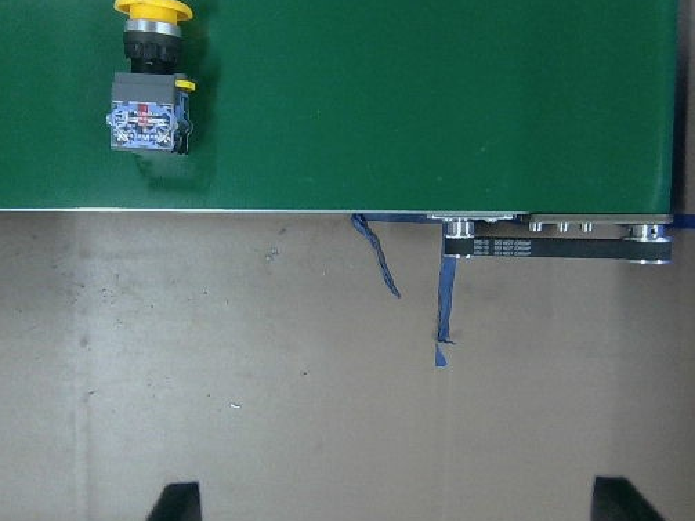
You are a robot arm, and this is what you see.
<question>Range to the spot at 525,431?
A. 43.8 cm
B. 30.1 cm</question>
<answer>A. 43.8 cm</answer>
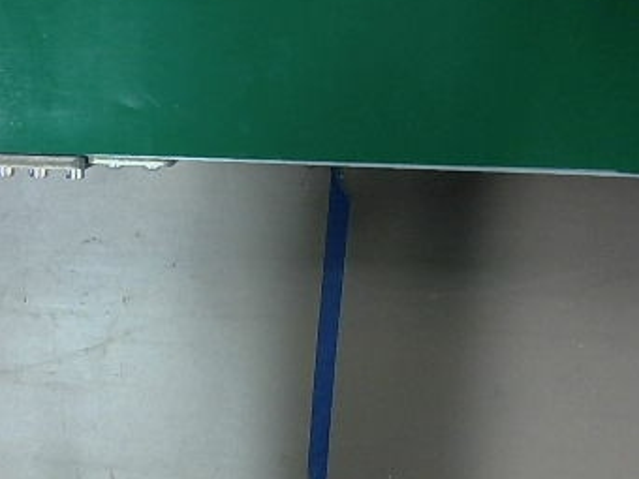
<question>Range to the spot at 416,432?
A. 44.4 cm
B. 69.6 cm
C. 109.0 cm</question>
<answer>A. 44.4 cm</answer>
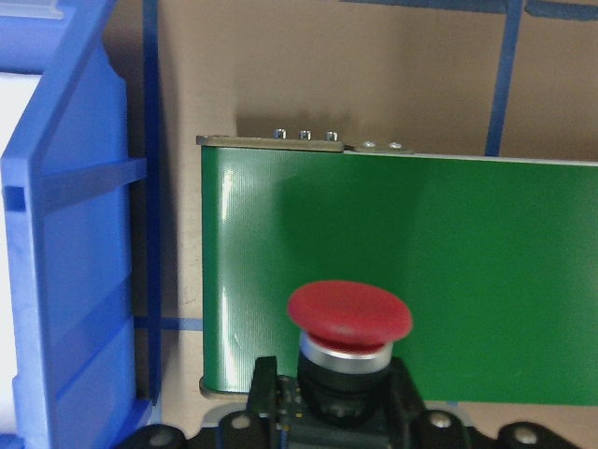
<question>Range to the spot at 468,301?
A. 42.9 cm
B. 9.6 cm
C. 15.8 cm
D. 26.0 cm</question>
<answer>D. 26.0 cm</answer>
